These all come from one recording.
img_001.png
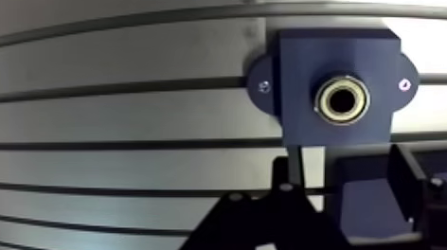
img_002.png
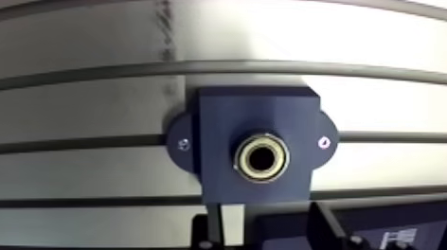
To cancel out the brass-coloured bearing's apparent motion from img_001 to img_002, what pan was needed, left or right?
left

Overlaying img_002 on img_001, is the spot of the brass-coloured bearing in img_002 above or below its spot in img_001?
below

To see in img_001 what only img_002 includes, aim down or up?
up

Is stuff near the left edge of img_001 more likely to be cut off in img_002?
yes

